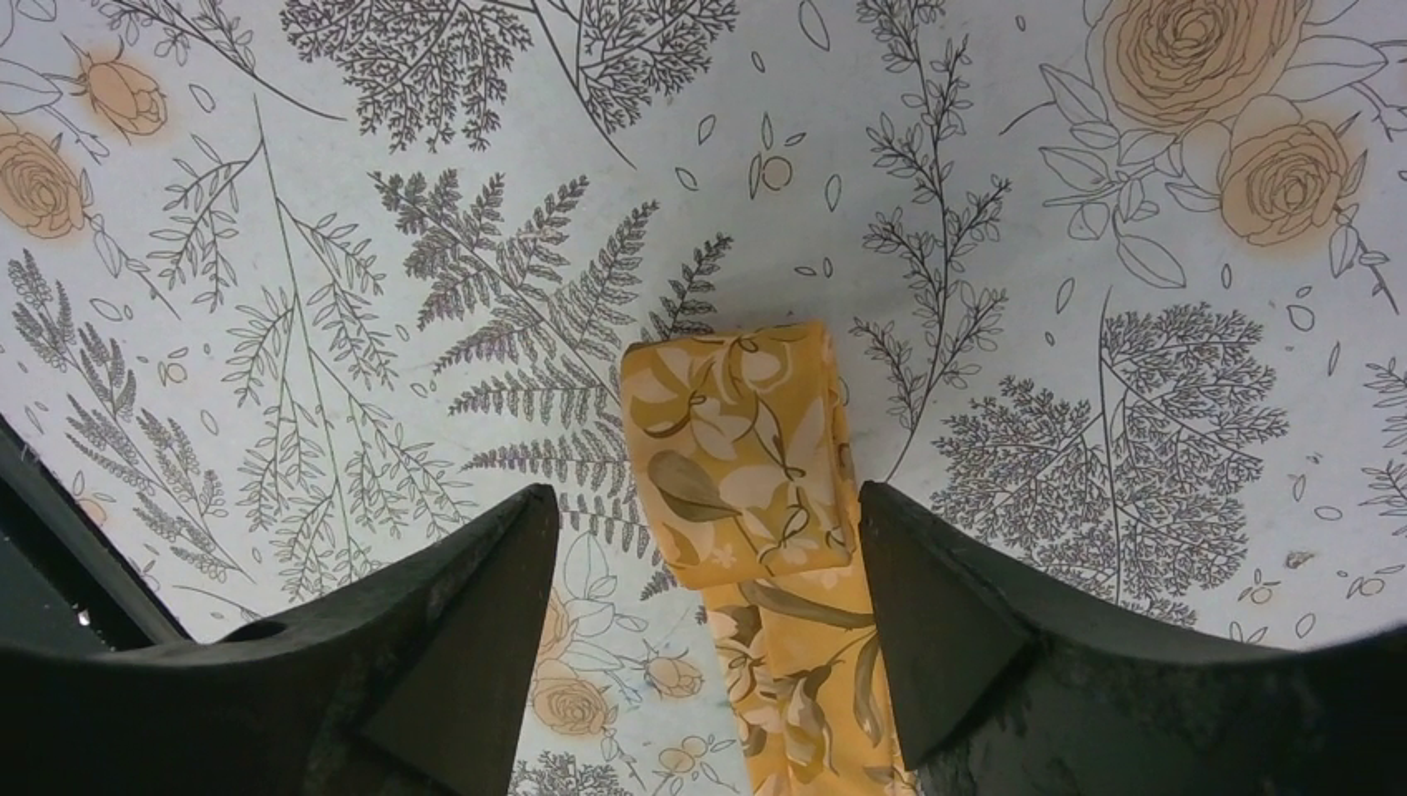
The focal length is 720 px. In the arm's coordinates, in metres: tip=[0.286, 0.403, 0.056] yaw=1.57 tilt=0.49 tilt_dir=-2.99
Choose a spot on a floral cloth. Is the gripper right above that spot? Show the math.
Floral cloth: at (735, 413)
Where the gripper would land: (709, 477)
Offset right in the image ~ 0.005 m
Offset up in the image ~ 0.014 m
Image right, in the arm's axes = (cos(yaw), sin(yaw)) = (cos(1.57), sin(1.57)) = (0.001, 1.000)
Image up, in the arm's axes = (-sin(yaw), cos(yaw)) = (-1.000, 0.001)
Move = offset right * image right + offset up * image up = 0.005 * (0.001, 1.000) + 0.014 * (-1.000, 0.001) = (-0.014, 0.005) m
Goal = tip + move = (0.286, 0.403) + (-0.014, 0.005) = (0.272, 0.408) m
Length of the move = sqrt((-0.014)**2 + 0.005**2) = 0.015 m
Lined up (within 0.02 m)? 0.015 < 0.02, so yes
